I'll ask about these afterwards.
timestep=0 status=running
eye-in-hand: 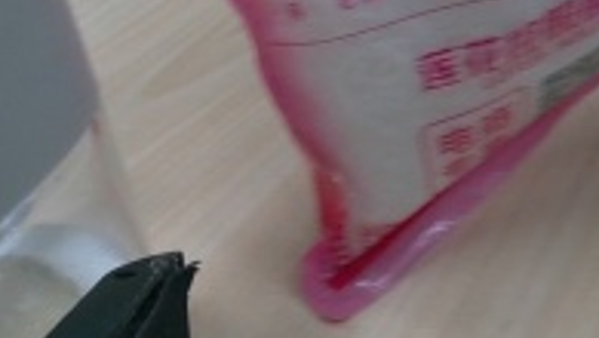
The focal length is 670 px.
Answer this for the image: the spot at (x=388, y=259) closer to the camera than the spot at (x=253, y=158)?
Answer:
Yes.
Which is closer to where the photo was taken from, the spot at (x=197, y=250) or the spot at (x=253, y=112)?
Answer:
The spot at (x=197, y=250).
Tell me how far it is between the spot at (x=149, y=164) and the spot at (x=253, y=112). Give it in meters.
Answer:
Around 0.039 m.
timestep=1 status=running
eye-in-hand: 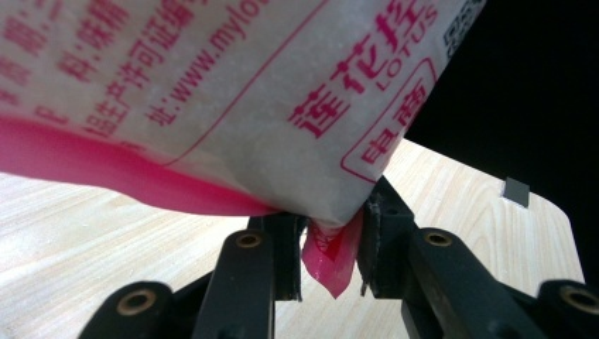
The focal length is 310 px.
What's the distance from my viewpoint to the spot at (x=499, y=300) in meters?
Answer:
Around 0.052 m.
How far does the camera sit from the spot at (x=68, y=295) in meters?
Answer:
Around 0.131 m.
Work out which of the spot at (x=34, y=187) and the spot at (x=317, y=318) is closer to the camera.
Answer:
The spot at (x=317, y=318).
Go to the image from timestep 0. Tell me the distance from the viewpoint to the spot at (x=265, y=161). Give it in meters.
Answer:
Around 0.206 m.
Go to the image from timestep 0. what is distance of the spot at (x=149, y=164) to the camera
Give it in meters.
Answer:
Around 0.209 m.
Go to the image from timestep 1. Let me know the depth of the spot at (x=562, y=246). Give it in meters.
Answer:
Around 0.234 m.
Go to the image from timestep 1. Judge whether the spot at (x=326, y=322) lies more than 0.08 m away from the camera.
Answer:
Yes.
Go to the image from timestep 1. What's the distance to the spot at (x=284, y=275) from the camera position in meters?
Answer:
Around 0.080 m.
